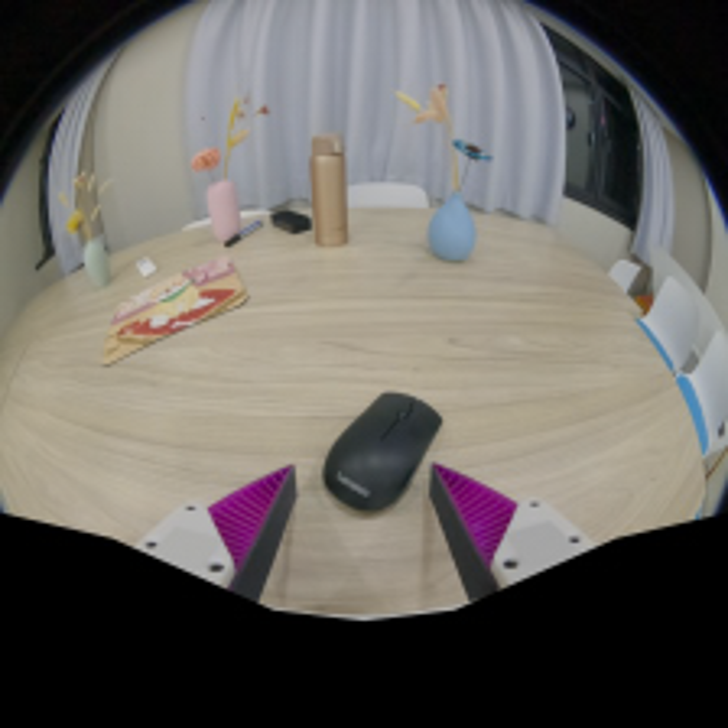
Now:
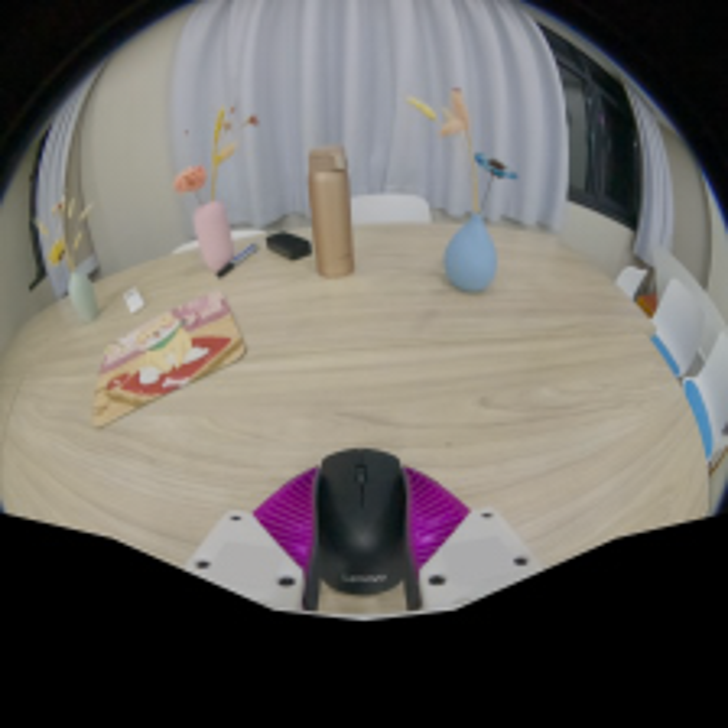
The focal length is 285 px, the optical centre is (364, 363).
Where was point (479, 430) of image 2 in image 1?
[445, 362]
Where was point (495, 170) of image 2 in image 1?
[472, 154]
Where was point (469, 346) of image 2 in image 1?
[444, 300]
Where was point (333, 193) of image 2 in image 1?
[330, 173]
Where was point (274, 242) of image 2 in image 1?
[278, 218]
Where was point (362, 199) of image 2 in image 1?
[363, 186]
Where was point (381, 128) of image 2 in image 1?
[384, 121]
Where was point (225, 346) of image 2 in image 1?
[230, 295]
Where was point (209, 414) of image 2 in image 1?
[211, 345]
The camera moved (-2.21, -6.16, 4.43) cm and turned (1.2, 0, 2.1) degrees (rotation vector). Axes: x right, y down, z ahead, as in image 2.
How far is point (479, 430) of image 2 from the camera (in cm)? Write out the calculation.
In image 1: (445, 362)
Lens distortion: too large to triangulate
Depth ≈ 24.7 cm
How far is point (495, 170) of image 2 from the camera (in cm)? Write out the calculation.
In image 1: (472, 154)
Lens distortion: too large to triangulate
Depth ≈ 27.6 cm
